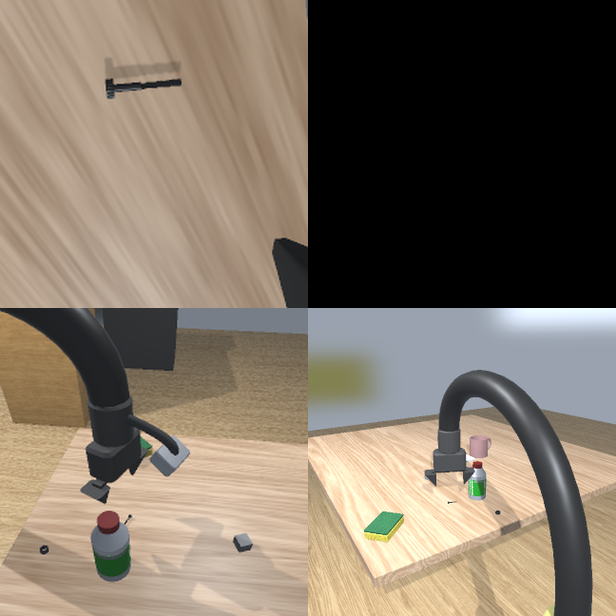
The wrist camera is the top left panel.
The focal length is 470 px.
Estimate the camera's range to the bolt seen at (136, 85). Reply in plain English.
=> Roughly 171 millimeters.
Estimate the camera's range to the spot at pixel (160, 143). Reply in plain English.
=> Roughly 190 millimeters.
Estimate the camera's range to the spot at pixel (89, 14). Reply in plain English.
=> Roughly 162 millimeters.
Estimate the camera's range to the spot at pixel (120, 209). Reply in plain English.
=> Roughly 205 millimeters.
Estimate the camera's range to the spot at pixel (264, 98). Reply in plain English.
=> Roughly 183 millimeters.
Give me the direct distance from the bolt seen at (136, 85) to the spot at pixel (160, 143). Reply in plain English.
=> Straight line: 29 millimeters.
